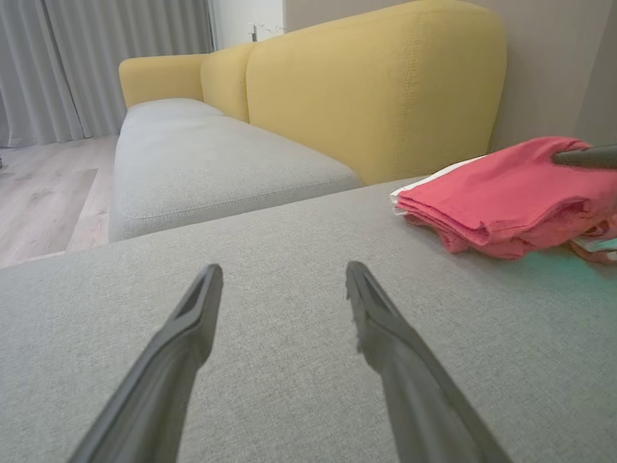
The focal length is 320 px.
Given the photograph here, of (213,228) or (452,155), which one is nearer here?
(213,228)

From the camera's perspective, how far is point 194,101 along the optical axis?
6.767 feet

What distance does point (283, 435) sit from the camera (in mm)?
182

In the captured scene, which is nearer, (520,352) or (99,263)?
(520,352)

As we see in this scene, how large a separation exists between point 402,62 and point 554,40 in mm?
321

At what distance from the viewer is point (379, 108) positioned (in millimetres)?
712

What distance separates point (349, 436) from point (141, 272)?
247mm

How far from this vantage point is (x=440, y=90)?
0.668 meters

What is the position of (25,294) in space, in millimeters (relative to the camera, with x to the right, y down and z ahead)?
(-288, 65, 292)

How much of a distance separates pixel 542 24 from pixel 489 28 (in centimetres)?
11.1

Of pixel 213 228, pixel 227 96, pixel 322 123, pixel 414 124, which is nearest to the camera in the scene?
pixel 213 228

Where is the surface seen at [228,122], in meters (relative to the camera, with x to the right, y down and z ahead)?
(-0.318, -0.431, 1.214)

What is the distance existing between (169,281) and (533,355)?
1.001ft

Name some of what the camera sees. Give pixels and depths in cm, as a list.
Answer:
- yellow backrest (372, 89): 71.9 cm

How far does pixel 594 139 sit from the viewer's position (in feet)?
2.276

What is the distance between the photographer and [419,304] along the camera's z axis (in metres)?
0.272

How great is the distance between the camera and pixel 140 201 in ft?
1.910

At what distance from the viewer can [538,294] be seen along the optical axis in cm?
28.8
